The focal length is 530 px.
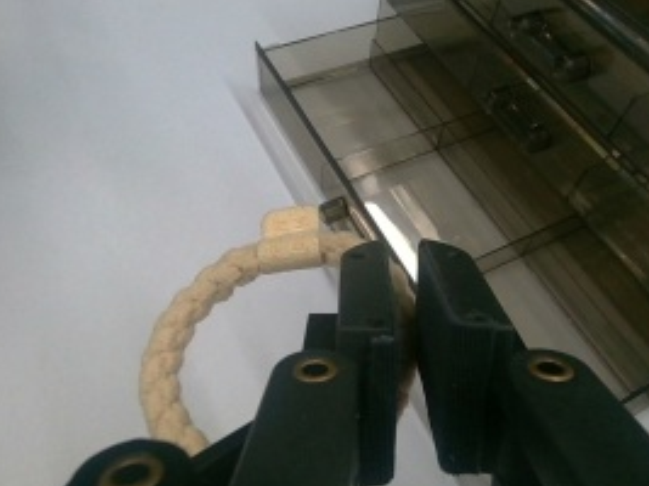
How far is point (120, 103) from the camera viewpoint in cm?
27.7

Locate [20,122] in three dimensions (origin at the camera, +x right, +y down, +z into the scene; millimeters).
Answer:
(-149, -59, 264)

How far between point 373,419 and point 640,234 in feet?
0.51

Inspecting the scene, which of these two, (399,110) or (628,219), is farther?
(399,110)

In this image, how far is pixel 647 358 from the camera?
0.679 feet

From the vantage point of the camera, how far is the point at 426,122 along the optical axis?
0.28 meters

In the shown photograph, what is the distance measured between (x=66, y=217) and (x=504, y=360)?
21.5cm

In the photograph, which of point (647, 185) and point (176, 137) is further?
point (176, 137)

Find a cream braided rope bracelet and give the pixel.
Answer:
[176, 324]

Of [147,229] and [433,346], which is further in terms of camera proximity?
[147,229]

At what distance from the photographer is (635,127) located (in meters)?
0.17

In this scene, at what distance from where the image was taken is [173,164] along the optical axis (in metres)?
0.26

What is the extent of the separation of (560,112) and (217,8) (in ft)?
0.75

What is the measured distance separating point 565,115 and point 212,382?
165mm

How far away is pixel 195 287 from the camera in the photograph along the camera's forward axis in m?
0.10

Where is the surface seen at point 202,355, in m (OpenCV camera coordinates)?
(-0.046, 0.043, 0.201)

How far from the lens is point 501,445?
68 mm

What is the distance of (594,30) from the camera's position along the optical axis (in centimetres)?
17.5
